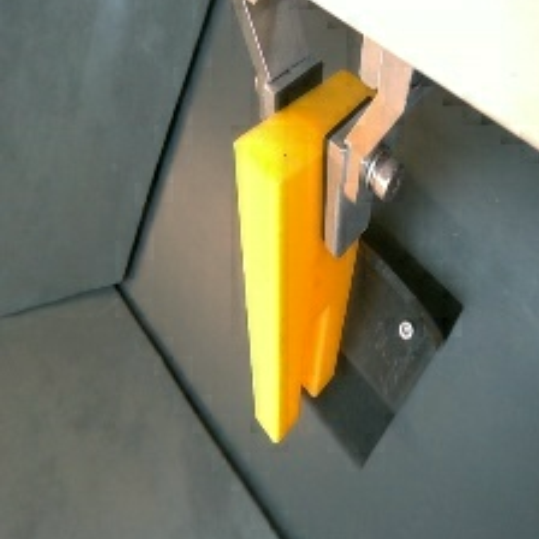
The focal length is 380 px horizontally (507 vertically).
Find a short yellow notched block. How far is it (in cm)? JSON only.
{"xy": [297, 289], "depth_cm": 15.7}
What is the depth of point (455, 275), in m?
0.257
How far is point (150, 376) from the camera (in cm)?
39.6
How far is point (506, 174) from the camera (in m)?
0.237
